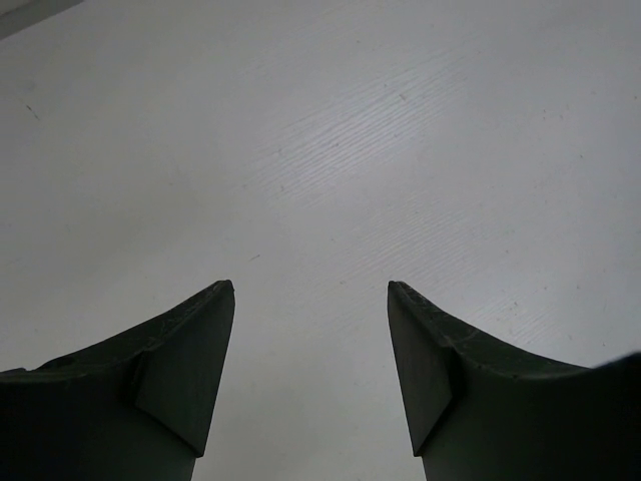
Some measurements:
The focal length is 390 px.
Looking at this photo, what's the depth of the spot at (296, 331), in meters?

Roughly 0.355 meters.

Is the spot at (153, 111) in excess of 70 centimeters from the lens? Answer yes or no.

No.

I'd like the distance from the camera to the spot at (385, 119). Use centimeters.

About 36.6 centimeters from the camera.

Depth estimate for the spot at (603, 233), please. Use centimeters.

Maybe 38.8 centimeters.

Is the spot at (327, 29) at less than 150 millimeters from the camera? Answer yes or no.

No.

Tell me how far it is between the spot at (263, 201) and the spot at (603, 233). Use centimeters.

About 33.6 centimeters, straight-line.

